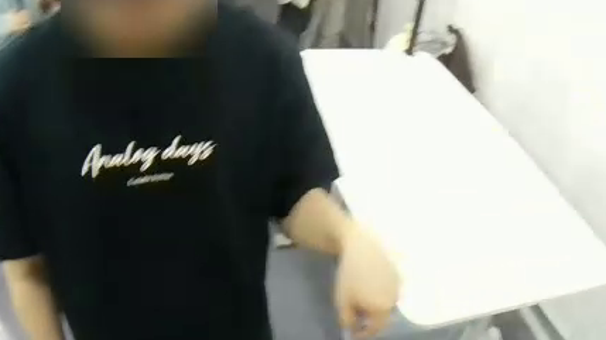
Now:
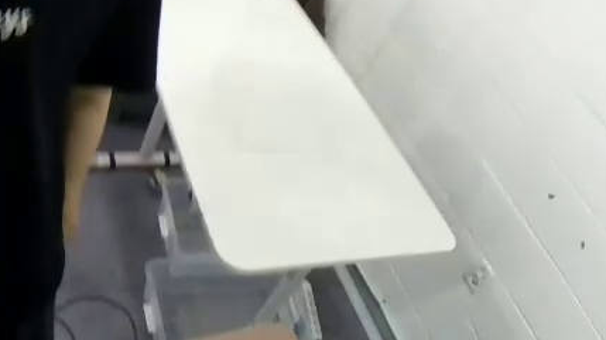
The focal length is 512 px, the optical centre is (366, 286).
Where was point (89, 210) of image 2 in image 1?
[283, 285]
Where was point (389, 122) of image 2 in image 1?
[548, 164]
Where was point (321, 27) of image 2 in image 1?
[468, 83]
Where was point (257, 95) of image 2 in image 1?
[420, 165]
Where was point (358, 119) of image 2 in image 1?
[514, 171]
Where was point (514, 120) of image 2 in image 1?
out of view
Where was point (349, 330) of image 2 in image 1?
out of view
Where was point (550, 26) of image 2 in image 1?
out of view
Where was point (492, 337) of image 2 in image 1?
out of view
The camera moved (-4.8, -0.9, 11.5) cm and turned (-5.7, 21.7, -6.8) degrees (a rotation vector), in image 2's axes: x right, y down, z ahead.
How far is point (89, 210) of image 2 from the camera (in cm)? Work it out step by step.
In image 1: (283, 285)
Lens distortion: too large to triangulate
Estimated depth ≈ 168.0 cm
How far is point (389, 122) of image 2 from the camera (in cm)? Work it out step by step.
In image 1: (548, 164)
Lens distortion: too large to triangulate
Estimated depth ≈ 194.3 cm
